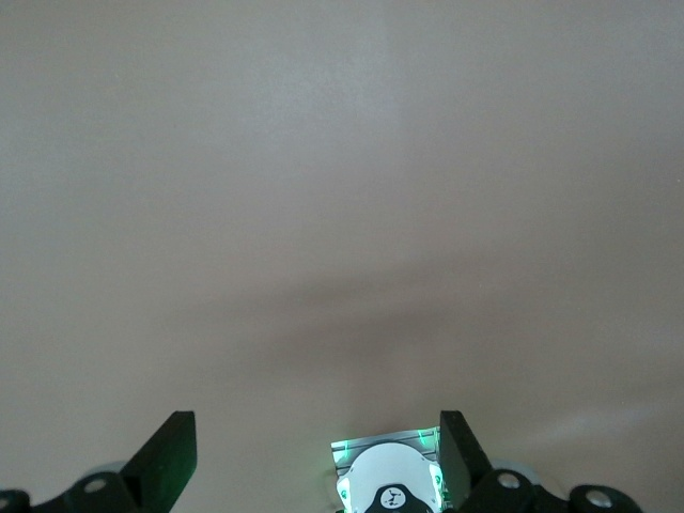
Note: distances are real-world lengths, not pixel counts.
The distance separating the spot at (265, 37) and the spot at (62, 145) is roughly 0.33 meters.
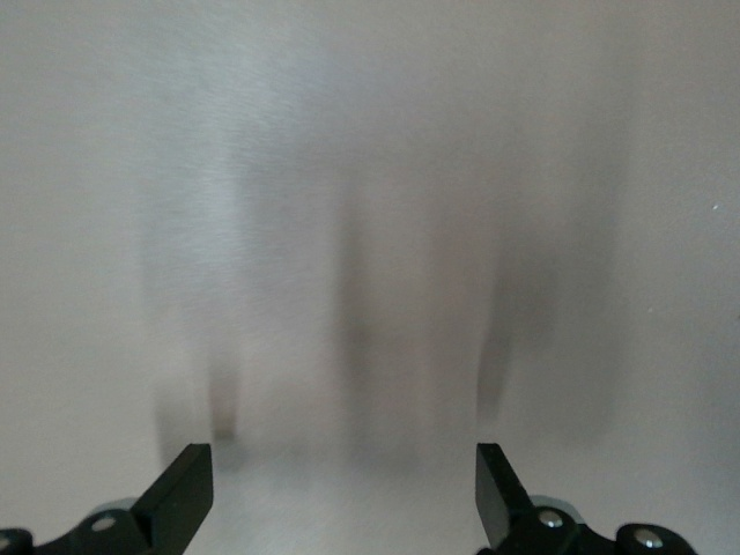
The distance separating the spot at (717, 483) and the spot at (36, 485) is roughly 0.25 meters.
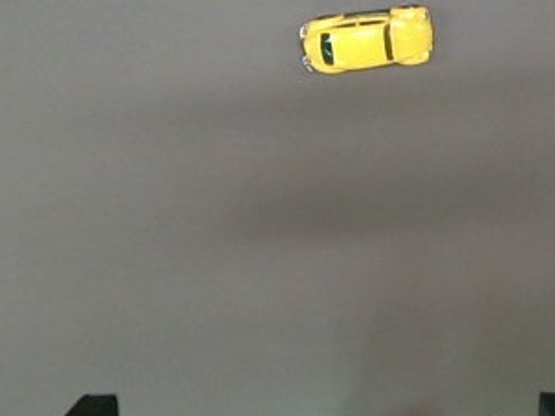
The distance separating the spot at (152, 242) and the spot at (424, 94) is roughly 0.28 meters.
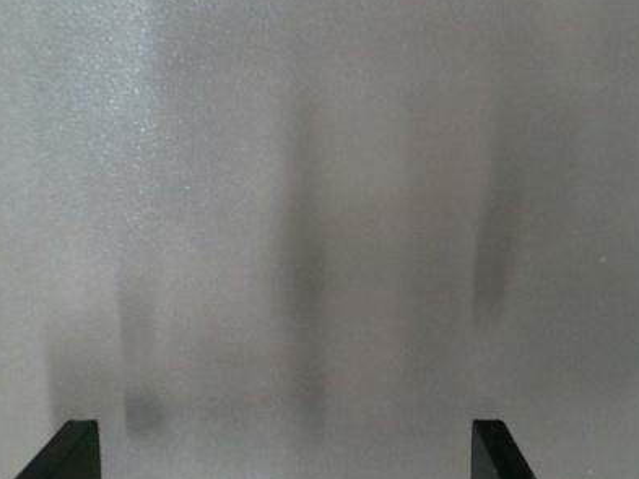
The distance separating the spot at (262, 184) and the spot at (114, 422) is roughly 0.07 meters.
